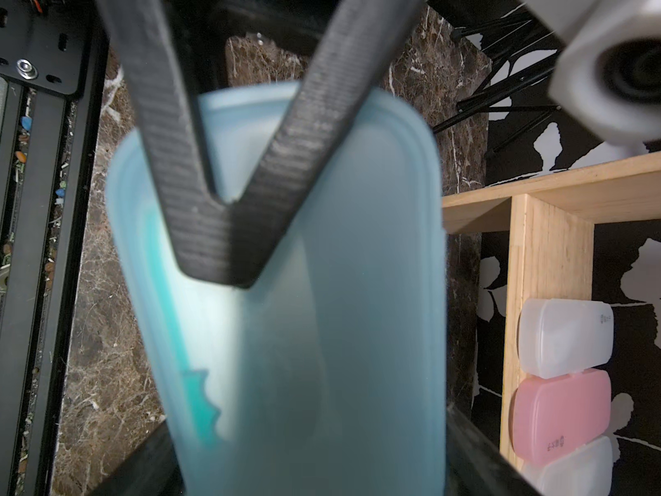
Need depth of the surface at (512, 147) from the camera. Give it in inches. 25.2 inches
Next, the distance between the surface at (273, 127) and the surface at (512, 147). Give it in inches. 28.9 inches
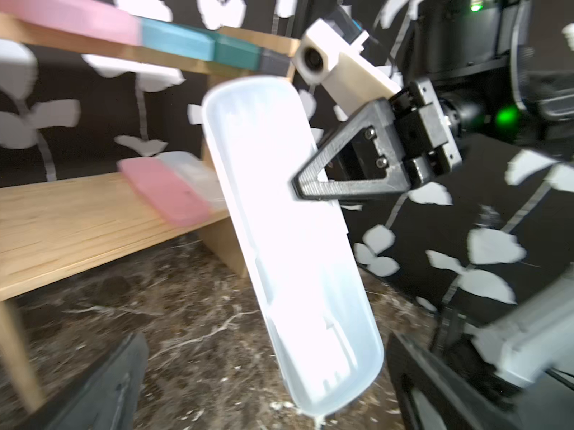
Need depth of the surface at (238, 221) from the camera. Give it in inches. 5.7 inches
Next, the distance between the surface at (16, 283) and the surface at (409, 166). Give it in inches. 14.2 inches
